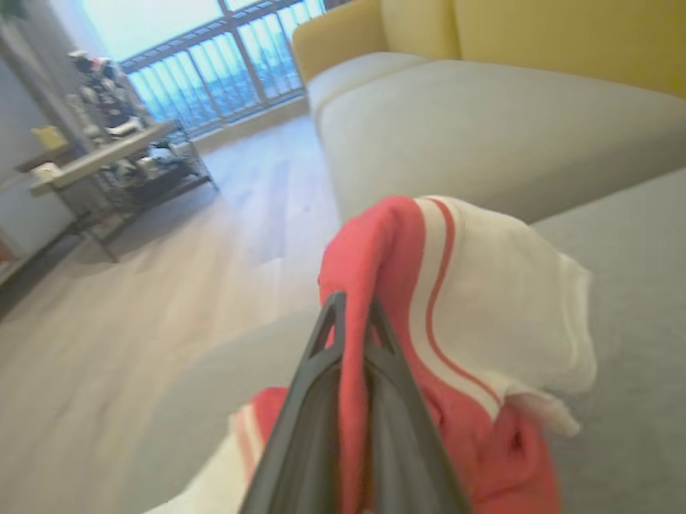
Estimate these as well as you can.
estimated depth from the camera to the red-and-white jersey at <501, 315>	13.1 cm
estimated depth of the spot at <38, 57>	290.9 cm
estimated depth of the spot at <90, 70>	223.5 cm
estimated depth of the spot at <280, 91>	363.8 cm
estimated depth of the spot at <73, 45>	304.9 cm
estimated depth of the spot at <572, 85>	66.2 cm
